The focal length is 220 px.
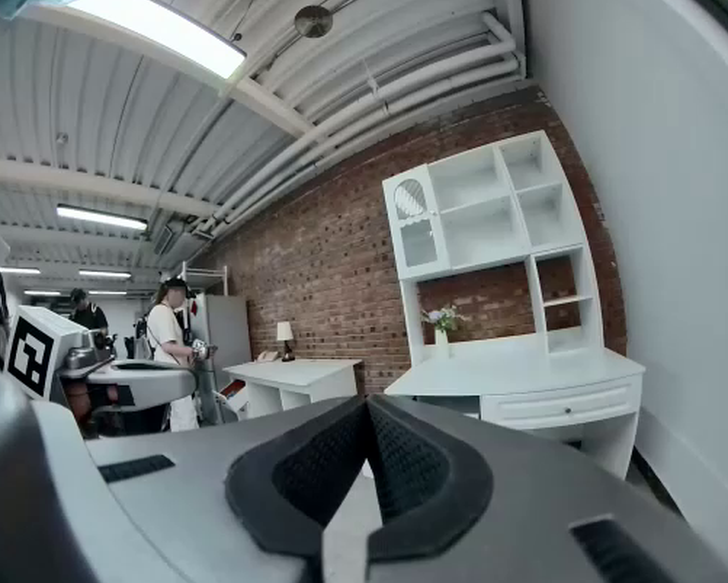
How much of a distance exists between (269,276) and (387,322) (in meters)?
1.57

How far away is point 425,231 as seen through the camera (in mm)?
1211

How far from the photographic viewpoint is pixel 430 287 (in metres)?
1.51

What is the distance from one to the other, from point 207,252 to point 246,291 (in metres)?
1.80

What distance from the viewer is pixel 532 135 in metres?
0.89

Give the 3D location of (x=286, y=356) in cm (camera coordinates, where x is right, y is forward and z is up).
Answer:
(-76.3, 207.8, -65.0)

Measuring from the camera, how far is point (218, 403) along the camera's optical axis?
198.3cm

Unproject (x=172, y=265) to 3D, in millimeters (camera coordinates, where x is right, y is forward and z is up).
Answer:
(-4380, 4091, 578)

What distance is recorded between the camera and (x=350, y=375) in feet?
5.38

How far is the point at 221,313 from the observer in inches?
91.28

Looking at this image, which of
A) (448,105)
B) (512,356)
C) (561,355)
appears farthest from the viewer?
(448,105)

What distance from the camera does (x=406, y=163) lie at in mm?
1635

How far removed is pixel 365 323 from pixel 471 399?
1.06 m

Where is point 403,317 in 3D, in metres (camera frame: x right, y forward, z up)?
(0.292, 1.618, -0.196)

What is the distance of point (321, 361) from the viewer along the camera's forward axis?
1892 mm

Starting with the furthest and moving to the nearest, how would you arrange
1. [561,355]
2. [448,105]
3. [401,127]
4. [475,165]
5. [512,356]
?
[401,127] → [448,105] → [475,165] → [512,356] → [561,355]

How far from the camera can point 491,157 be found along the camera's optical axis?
1.11 m

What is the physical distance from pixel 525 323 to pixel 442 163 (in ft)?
3.65

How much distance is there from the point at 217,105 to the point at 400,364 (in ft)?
8.86

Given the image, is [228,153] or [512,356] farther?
[228,153]

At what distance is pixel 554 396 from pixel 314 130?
2.21m

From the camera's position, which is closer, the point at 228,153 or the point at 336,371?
the point at 336,371

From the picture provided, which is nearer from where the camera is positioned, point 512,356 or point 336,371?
point 512,356
